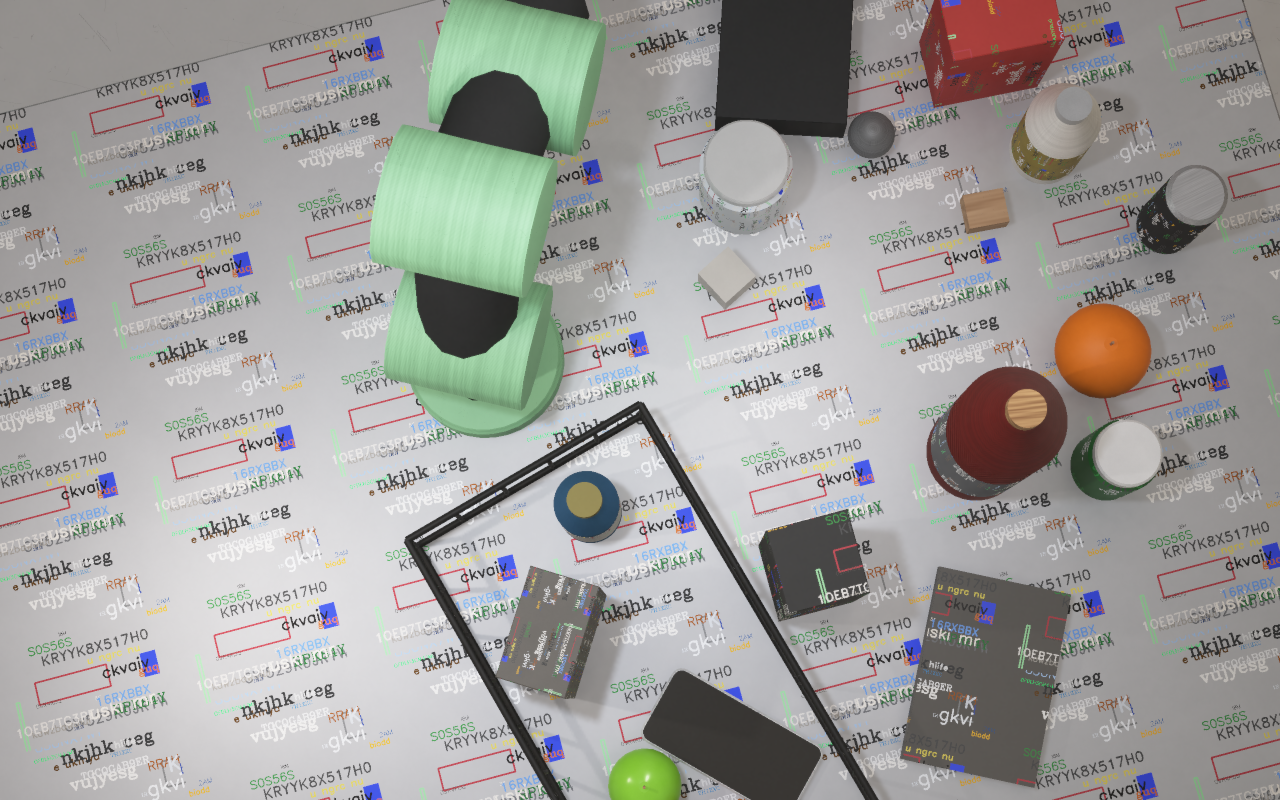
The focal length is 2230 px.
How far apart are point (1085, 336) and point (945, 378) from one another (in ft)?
0.452

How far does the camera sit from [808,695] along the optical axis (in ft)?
6.235

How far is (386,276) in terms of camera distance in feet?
6.688

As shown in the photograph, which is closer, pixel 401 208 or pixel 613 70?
pixel 401 208

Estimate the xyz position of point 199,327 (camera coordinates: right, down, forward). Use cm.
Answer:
(-40.3, -6.6, 203.6)

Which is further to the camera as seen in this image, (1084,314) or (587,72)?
(1084,314)

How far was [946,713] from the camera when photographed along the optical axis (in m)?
1.961

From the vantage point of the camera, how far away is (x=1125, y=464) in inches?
74.29

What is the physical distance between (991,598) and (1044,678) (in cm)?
8.4

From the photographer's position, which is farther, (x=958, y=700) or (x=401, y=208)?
(x=958, y=700)

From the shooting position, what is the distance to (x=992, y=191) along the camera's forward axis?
6.604ft

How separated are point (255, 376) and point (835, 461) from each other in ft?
1.748

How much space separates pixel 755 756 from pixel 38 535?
0.676 m

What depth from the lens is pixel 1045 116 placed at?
6.265ft

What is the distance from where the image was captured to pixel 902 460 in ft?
6.584

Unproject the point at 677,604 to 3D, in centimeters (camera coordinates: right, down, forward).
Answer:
(3.4, 18.3, 199.4)

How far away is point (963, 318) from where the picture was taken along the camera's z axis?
2022 mm
